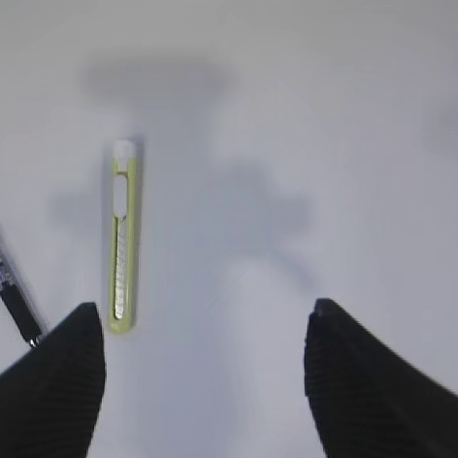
### How long would the slim yellow-green plastic utility knife at (123, 249) be if I held it up to a ruler? Reply in plain English.
Somewhere around 124 mm.

### how wide the slim yellow-green plastic utility knife at (123, 249) is? Reply in plain English.
Around 16 mm across.

### Estimate the distance between the camera and the pen at (1, 276). Reply in plain English.
That's 310 mm.

